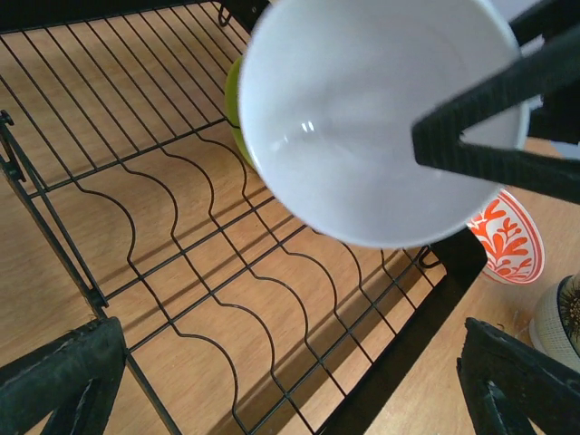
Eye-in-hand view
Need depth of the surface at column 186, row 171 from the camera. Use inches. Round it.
Approx. 13 inches.
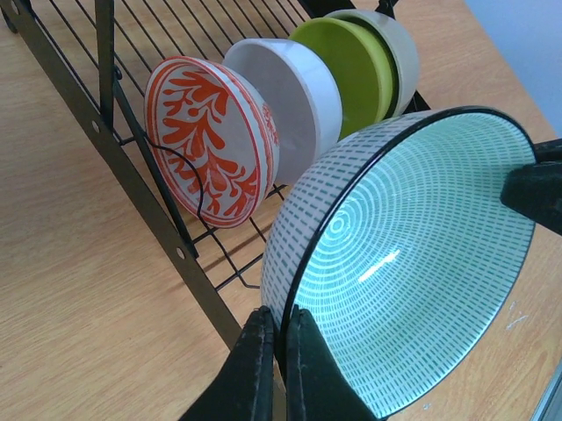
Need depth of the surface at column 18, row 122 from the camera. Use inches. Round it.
Approx. 10 inches.
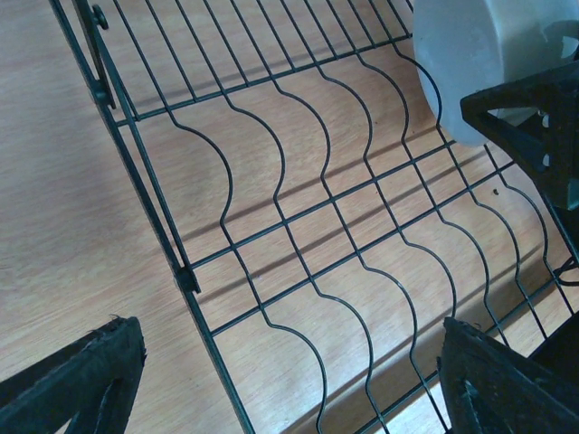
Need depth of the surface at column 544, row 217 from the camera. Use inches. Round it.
Approx. 12 inches.
